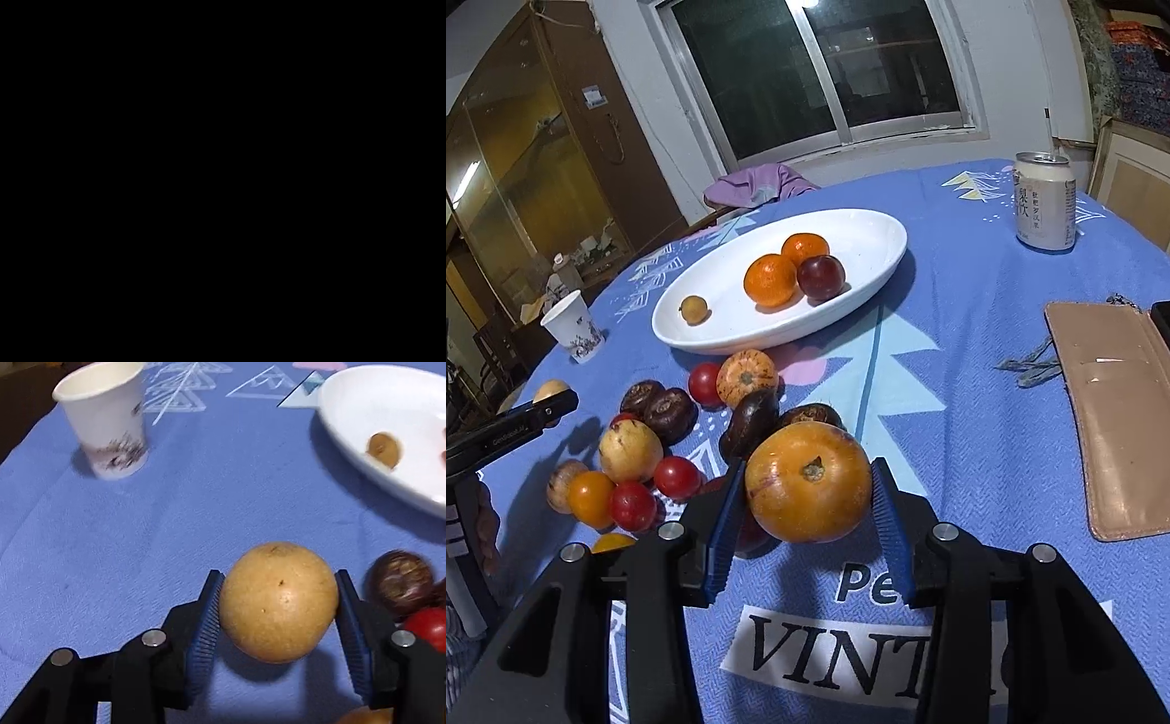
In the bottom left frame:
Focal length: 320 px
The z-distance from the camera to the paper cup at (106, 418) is 0.205 metres.
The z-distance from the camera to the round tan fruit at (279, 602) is 0.096 metres.
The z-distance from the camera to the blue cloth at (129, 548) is 0.203 metres.
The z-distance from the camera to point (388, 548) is 0.182 metres.
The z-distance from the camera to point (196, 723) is 0.135 metres.
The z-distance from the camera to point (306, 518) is 0.206 metres.
